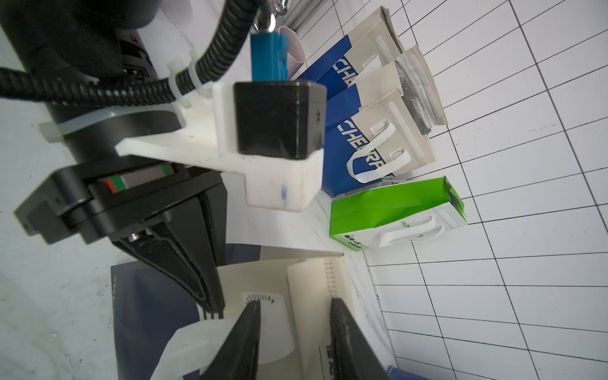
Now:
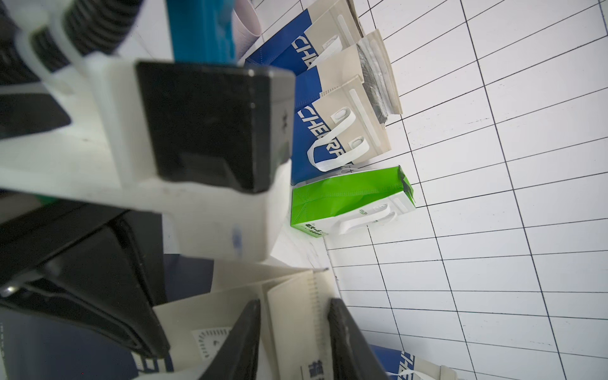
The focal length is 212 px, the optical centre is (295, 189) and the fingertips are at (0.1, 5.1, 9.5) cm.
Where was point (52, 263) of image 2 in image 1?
[167, 212]
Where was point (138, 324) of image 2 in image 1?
[207, 277]
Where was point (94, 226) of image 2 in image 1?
[191, 194]
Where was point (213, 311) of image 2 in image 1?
[258, 278]
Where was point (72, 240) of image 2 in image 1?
[180, 200]
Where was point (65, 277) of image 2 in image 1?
[172, 225]
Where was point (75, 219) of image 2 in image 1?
[181, 187]
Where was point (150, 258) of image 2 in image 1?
[218, 229]
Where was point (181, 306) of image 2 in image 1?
[236, 269]
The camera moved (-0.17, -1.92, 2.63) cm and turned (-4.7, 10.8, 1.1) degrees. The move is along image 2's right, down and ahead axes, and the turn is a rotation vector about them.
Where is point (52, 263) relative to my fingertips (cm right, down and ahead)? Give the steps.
Same point in image 1: (167, 212)
Lens distortion: small
Corrected for the turn = (167, 212) rotated by (4.7, -10.8, -1.1) degrees = (106, 200)
Shift in y = 200 - 263 = -63 px
Pixels from centre = 200 - 189 = 11 px
Depth = (focal length * move down - pixels from centre * move ahead) / shift = (212 * (-1.92) - 11 * 2.63) / (-63) = (-407.04 - 28.93) / (-63) = -435.97 / (-63) = 6.9 cm
Right of the camera = (x - centre x) * depth / focal length = (52 - 295) * 6.9 / 212 = -7.9 cm
Down from the camera = (y - centre y) * depth / focal length = (263 - 189) * 6.9 / 212 = 2.4 cm
From the fingertips = (right, down, depth) - fingertips = (-7.9, 2.4, 6.9) - (0.1, 5.1, 9.5) = (-8.0, -2.7, -2.6) cm
Would closing now pinch that exact spot? no
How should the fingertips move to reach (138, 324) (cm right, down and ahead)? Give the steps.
Same point in image 1: (207, 277)
Lens distortion: small
Corrected for the turn = (207, 277) rotated by (4.7, -10.8, -1.1) degrees = (161, 267)
Shift in y = 267 - 324 = -57 px
Pixels from centre = 267 - 189 = 78 px
Depth = (focal length * move down - pixels from centre * move ahead) / shift = (212 * (-1.92) - 78 * 2.63) / (-57) = (-407.04 - 205.14) / (-57) = -612.18 / (-57) = 10.7 cm
Right of the camera ≈ -7.9 cm
Down from the camera ≈ 6.4 cm
From the fingertips = (right, down, depth) - fingertips = (-7.9, 6.4, 10.7) - (0.1, 5.1, 9.5) = (-8.0, 1.3, 1.2) cm
Would closing now pinch that exact spot? no
